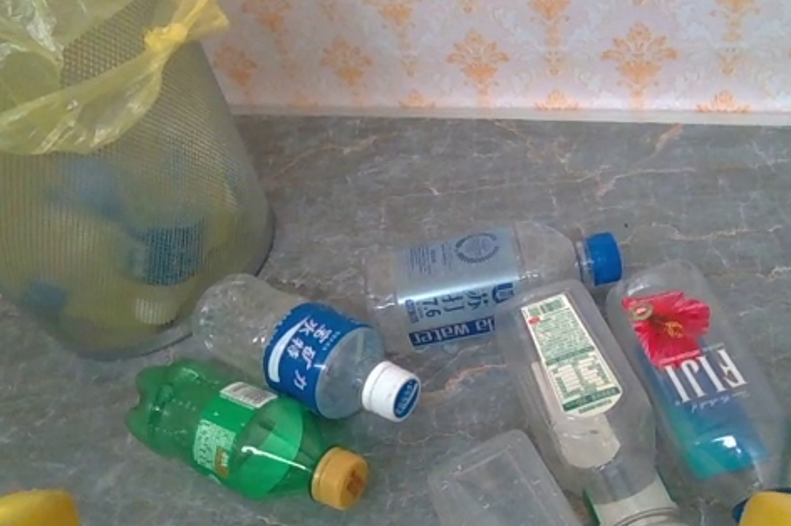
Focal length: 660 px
To push the red-flower bottle at (694, 386) toward the blue-labelled bottle at (304, 359), which side of the red-flower bottle at (694, 386) does my hand go on, left or right, from the camera's view? Answer: Right.
If every pixel's x is replaced by image width minus x, does the blue-capped bottle at (493, 292) then sit to the left or right of the green bottle at (237, 443)? Answer: Left.
Which half of the picture (left or right) would you mask so that the part of the yellow bag at (34, 32) disappears? Answer: Left.
Starting a slow downward pan at the top of the picture, which would a viewer see before the other: the white-labelled bottle at (585, 417) or the blue-capped bottle at (493, 292)? Answer: The blue-capped bottle.
Wiping the photo from its left edge toward its right edge, which gets reached sooner, the blue-labelled bottle at (304, 359) or the blue-capped bottle at (493, 292)? Answer: The blue-labelled bottle.
If the goal is to get the yellow bag at (34, 32) farther from the photo's vertical midline, should I tap its left or right side? Answer: Right.
